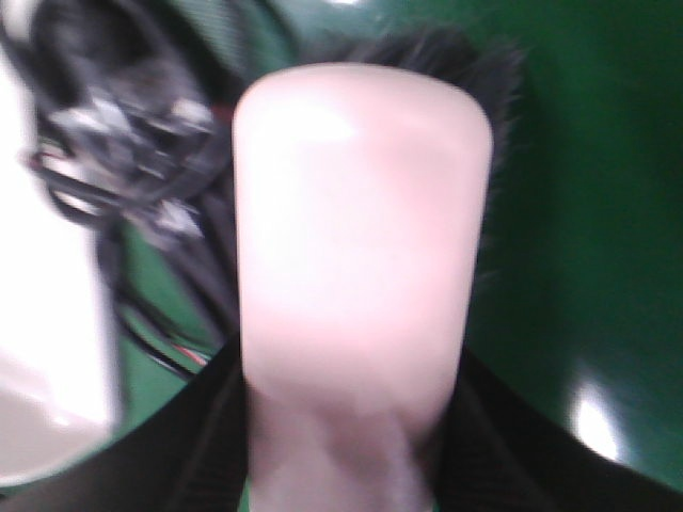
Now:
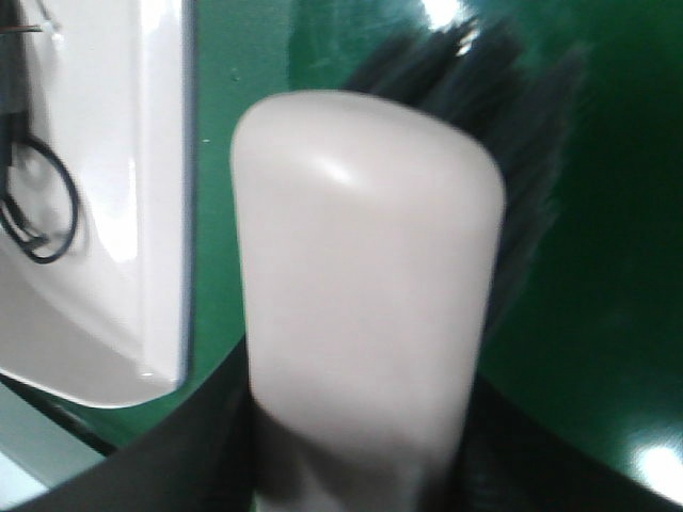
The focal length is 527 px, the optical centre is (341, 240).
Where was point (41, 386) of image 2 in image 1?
out of view
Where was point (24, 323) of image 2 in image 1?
out of view
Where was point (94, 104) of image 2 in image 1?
out of view
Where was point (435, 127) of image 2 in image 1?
moved
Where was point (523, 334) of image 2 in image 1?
[620, 326]
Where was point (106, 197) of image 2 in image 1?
out of view
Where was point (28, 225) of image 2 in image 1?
out of view
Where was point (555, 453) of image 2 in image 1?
on the gripper
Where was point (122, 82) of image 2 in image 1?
out of view
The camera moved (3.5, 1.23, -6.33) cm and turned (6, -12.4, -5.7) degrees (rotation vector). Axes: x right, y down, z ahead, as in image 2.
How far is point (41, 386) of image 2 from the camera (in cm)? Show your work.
Match in image 1: out of view, so can't triangulate
Depth ≈ 25.1 cm
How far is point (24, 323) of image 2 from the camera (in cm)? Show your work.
Match in image 1: out of view, so can't triangulate
Depth ≈ 27.1 cm
